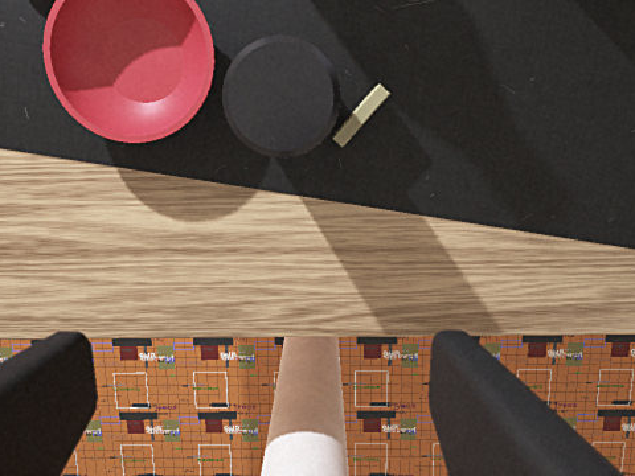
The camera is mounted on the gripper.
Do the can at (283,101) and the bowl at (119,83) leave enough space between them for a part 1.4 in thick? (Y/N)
N.

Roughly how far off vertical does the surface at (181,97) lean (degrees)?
51

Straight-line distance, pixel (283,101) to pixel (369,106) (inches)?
4.1

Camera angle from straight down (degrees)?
12

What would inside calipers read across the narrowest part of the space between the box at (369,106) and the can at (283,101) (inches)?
0.2

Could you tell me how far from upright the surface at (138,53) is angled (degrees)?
90

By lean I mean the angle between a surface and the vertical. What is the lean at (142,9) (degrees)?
55

